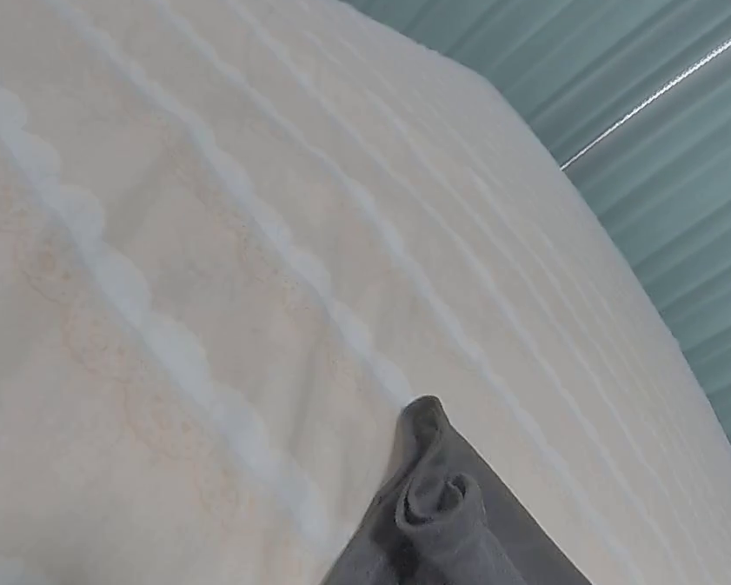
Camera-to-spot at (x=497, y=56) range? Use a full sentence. The estimated depth of the spot at (x=497, y=56) from the camera is 58.2in.
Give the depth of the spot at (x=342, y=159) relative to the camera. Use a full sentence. Judging by eye, the spot at (x=342, y=159) is 11.3in from the camera.
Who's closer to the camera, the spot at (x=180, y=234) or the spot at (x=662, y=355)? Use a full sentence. Of the spot at (x=180, y=234) and the spot at (x=662, y=355), the shallower in depth is the spot at (x=180, y=234).
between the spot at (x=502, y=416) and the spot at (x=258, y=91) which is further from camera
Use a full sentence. Comparing the spot at (x=258, y=91) and the spot at (x=502, y=416), the more distant object is the spot at (x=258, y=91).
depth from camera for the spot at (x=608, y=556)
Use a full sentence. The spot at (x=608, y=556) lies at roughly 9.1in from the camera.
